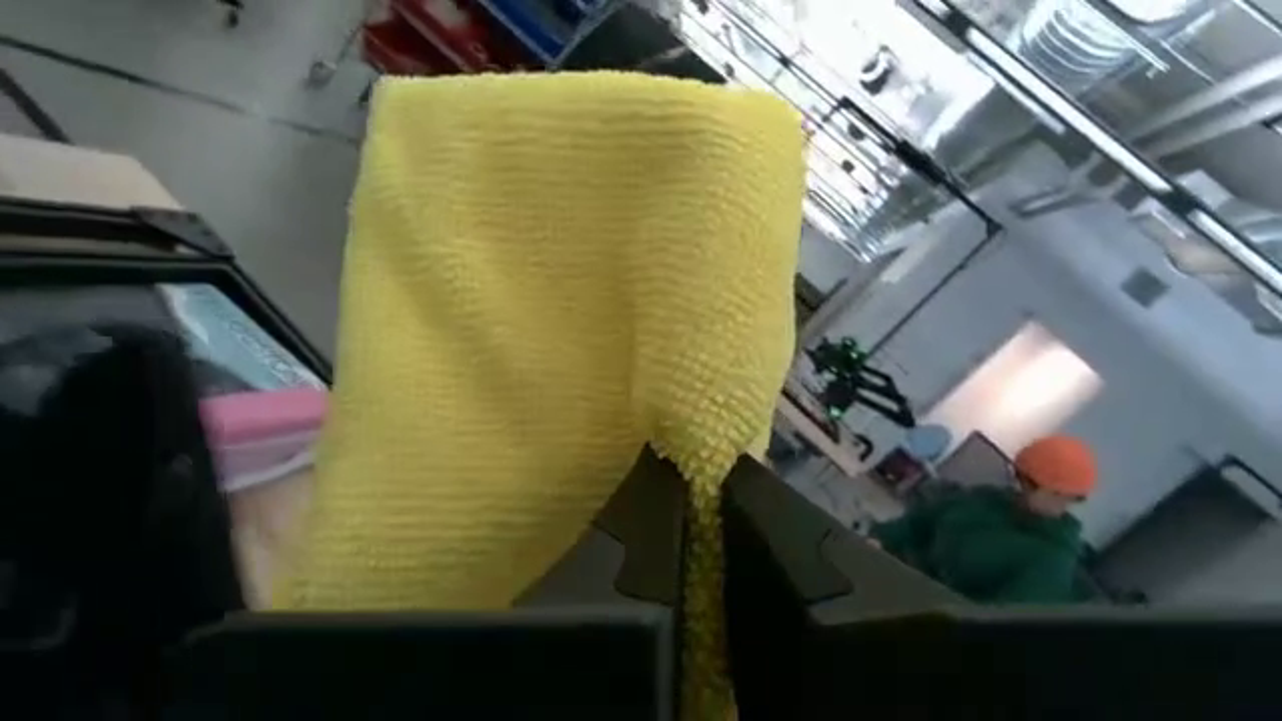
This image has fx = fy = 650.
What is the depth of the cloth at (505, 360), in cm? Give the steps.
Real size ≈ 7.2 cm
Edge pixels: (339, 327), (773, 415)
Size in pixels = √((773 - 339)² + (415 - 327)²) = 443 px
Distance = focal length · real size / size in pixels = 650 · 7.2 / 443 = 10.6 cm
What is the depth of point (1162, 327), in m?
2.384
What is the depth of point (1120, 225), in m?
2.462
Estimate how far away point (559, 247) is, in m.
0.103
